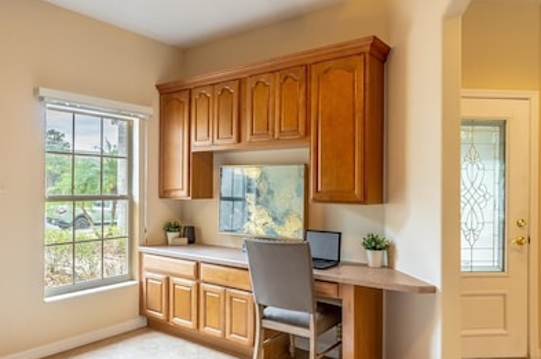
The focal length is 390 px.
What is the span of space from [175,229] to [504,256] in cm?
283

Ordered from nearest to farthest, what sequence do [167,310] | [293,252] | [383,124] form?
[293,252] → [383,124] → [167,310]

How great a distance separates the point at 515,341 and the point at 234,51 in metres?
3.40

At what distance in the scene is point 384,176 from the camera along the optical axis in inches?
112

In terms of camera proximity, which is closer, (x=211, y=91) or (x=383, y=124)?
(x=383, y=124)

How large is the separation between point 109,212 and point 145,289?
794 mm

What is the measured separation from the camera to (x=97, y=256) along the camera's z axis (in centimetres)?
337

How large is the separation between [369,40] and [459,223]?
129cm

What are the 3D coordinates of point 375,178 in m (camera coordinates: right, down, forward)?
(0.72, -0.01, 2.75)

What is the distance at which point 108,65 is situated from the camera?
11.1 feet

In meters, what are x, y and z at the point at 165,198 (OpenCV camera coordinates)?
(-1.06, 0.19, 3.81)

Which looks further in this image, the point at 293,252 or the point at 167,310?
the point at 167,310

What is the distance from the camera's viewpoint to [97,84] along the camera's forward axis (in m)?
3.28

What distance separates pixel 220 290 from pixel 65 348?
4.43ft

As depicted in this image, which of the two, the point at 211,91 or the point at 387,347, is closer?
the point at 387,347

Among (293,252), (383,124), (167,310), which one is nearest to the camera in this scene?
(293,252)

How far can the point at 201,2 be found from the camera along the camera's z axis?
9.89 feet

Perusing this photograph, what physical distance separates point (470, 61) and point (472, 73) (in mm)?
101

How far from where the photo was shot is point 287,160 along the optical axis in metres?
3.33

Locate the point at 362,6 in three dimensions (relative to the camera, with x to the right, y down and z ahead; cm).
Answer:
(69, -132, 299)

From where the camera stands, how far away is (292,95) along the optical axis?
2.99 m

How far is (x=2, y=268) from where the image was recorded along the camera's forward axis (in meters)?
2.69

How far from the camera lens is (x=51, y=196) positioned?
9.95 feet
